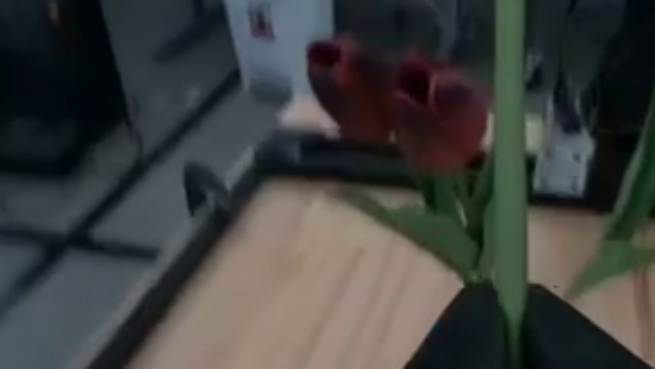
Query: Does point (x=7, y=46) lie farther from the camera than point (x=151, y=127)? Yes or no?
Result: No
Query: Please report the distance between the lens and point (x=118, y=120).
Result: 2.72 m
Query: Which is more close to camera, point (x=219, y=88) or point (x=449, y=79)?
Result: Point (x=449, y=79)
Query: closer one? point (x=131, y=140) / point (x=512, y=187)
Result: Point (x=512, y=187)
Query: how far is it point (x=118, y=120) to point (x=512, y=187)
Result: 2.72 m
